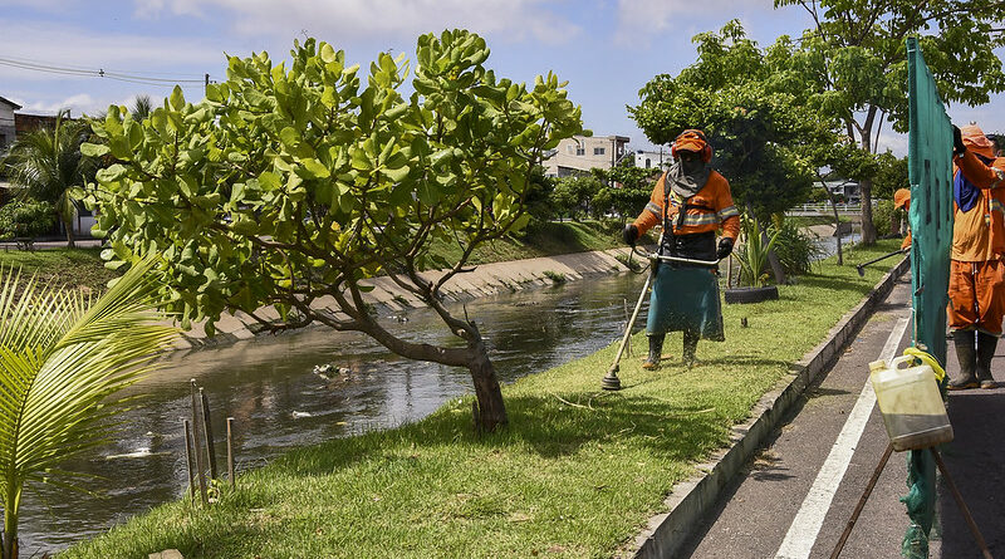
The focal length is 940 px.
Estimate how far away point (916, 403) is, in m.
3.408
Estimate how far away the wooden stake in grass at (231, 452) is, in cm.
517.2
